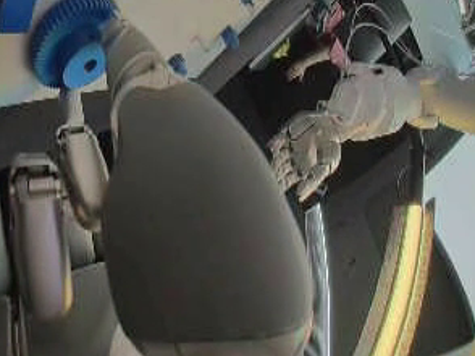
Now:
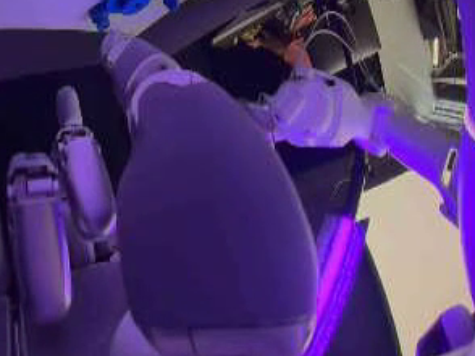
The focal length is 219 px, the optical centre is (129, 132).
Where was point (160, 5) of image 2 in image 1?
[220, 45]
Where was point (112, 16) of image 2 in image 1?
[182, 64]
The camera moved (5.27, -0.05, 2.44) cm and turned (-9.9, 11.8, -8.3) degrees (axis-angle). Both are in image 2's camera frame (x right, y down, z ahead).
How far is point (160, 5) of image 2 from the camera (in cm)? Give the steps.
In image 1: (220, 45)
Lens distortion: too large to triangulate
Estimated depth ≈ 31.1 cm
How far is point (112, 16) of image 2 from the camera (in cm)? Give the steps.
In image 1: (182, 64)
Lens distortion: too large to triangulate
Estimated depth ≈ 27.7 cm
